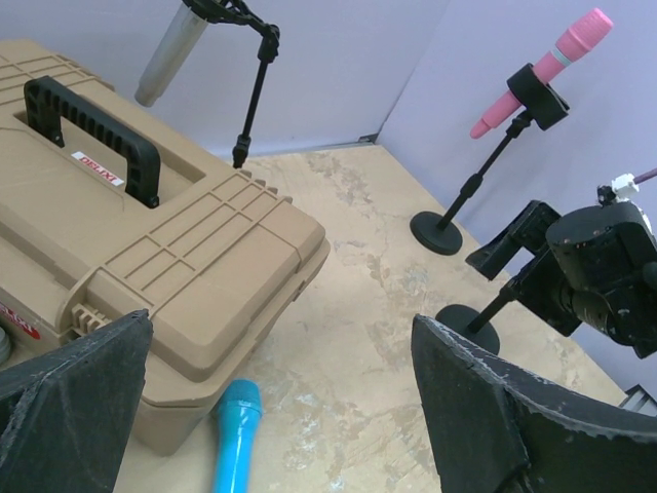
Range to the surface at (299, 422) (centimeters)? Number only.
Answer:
51.9
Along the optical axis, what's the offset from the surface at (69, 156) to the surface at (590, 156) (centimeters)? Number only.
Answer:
39.4
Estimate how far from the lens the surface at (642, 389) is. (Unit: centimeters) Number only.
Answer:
77.7
